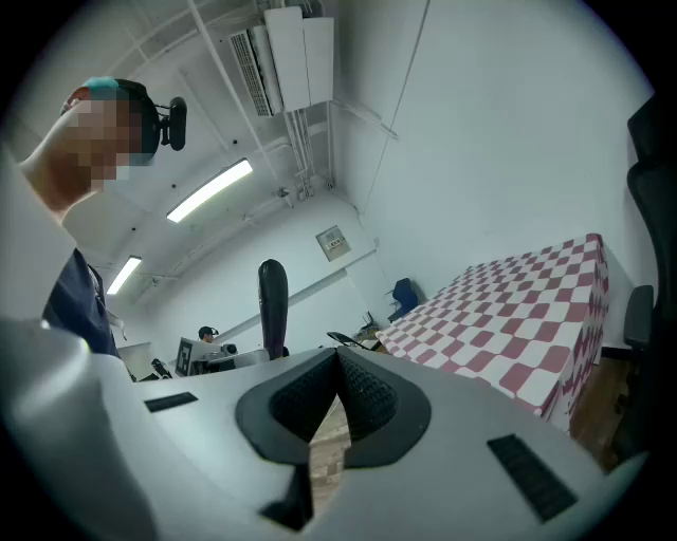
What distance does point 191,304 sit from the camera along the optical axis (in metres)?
2.614

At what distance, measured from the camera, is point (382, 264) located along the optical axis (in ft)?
9.209

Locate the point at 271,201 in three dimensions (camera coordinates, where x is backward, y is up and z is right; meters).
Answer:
(-2.604, 1.198, -1.198)

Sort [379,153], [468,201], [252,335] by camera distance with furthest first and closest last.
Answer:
[252,335] → [379,153] → [468,201]

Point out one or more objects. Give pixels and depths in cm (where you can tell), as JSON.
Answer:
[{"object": "table", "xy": [518, 316]}, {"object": "eggplant", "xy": [274, 304], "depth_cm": 19.4}]

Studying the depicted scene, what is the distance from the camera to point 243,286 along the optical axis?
2719mm

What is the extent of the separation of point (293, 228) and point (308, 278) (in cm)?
97.9

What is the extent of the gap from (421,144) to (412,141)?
0.102 meters

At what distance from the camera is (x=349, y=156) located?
2021mm

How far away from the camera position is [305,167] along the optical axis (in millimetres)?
2268

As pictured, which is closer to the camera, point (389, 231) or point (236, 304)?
point (389, 231)

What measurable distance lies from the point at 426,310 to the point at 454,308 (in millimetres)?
222

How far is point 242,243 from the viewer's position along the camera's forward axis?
282.4 cm

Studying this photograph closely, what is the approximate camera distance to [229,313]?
2.641 meters

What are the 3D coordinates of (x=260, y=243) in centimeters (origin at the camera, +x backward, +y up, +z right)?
(-283.5, 47.1, -147.4)

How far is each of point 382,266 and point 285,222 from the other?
2.002 meters

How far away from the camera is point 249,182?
7.039 ft

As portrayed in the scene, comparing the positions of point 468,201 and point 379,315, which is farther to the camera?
point 379,315
